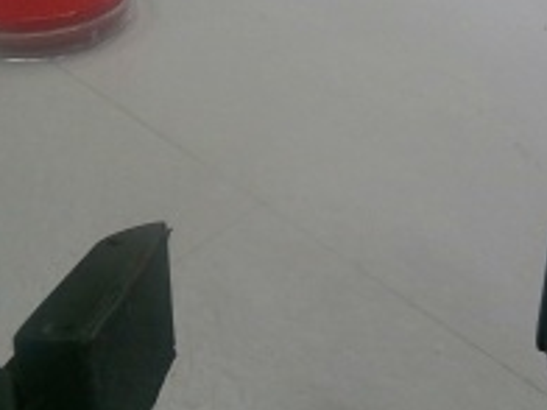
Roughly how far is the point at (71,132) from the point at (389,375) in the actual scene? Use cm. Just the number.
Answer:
13.3
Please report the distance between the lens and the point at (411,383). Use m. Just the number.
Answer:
0.143
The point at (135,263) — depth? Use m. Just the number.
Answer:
0.077
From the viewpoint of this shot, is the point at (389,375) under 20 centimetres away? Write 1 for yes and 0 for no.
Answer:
1
